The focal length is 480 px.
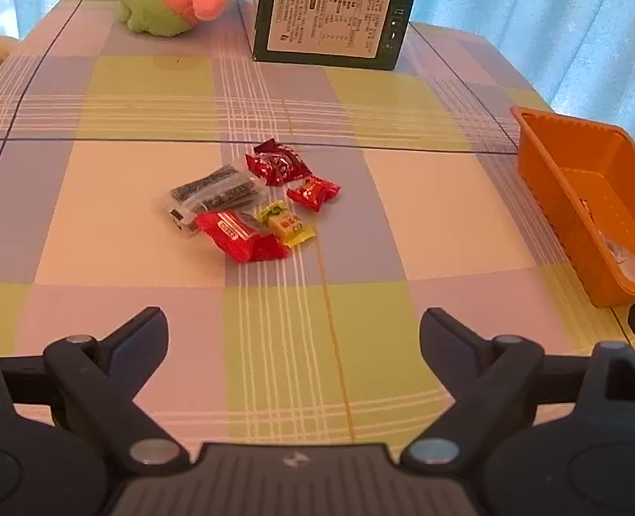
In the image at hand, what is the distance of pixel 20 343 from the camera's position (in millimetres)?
279

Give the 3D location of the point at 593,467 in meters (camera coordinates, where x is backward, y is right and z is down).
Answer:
(-0.055, 0.039, 0.031)

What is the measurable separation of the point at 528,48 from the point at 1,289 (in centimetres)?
102.4

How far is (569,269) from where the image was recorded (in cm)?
44.0

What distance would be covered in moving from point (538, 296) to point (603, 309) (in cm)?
8.1

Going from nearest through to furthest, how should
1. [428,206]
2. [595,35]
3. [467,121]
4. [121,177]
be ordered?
[121,177]
[428,206]
[467,121]
[595,35]

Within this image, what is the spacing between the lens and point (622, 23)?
809 millimetres

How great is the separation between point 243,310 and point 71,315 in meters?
0.125

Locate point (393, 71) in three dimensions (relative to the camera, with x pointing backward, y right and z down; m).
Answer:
(-0.629, 0.109, -0.258)

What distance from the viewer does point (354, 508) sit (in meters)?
0.054

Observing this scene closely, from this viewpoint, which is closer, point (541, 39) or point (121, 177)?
point (121, 177)

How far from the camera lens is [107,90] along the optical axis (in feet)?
1.562

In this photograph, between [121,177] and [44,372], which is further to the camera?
[121,177]

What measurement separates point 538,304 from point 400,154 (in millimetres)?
217

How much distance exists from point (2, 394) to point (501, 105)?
0.697m

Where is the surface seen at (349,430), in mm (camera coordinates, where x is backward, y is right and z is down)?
(-298, 22, 113)

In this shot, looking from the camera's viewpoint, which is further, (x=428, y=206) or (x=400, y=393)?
(x=428, y=206)

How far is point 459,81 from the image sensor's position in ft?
2.164

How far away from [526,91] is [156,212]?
618 millimetres

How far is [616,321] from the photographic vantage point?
40.3cm

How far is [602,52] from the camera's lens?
0.870 meters

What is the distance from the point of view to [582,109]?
98.3 centimetres

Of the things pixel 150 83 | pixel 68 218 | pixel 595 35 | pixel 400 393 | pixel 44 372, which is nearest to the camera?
pixel 44 372
